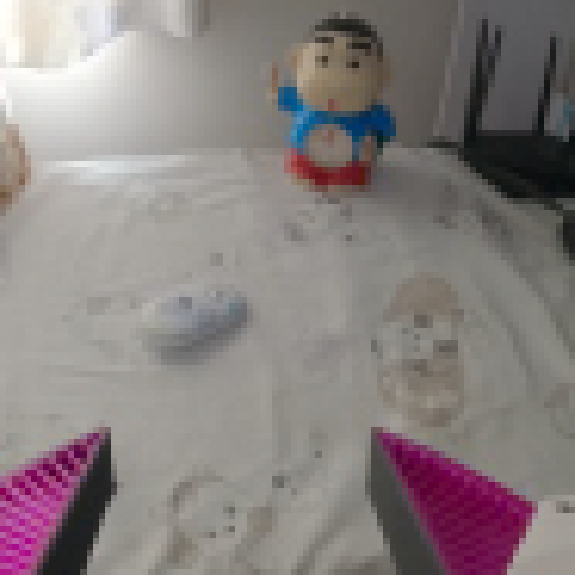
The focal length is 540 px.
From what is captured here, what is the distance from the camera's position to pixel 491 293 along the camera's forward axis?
0.587 m

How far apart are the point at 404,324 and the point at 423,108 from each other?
0.643 meters

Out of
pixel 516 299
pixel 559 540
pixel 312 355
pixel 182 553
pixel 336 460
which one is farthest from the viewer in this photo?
pixel 516 299

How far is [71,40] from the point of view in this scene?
26.97 inches

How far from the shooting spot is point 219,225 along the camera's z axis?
24.91 inches

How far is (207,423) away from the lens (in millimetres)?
435

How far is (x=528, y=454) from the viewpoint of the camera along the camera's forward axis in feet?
1.422

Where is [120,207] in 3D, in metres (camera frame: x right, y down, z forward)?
(-0.207, -0.098, 0.645)

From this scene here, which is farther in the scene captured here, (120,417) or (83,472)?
(120,417)

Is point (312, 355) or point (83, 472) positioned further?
point (312, 355)

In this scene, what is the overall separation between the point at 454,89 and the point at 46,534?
1.053 metres

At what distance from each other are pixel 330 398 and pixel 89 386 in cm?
21.0

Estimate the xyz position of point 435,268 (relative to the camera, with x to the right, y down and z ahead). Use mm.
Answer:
(172, -19, 611)

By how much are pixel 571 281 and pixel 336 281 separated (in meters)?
0.308

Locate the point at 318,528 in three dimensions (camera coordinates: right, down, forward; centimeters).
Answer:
(2.5, 18.0, 37.5)

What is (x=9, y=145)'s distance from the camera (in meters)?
0.651

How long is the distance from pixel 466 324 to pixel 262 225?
0.262 metres

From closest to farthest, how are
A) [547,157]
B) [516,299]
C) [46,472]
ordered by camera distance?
[46,472], [516,299], [547,157]

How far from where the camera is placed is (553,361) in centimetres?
51.7

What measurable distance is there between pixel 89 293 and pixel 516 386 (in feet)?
1.430

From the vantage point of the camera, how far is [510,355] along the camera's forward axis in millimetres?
519

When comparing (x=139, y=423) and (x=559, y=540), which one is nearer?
(x=559, y=540)

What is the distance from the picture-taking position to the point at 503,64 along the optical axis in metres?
0.956
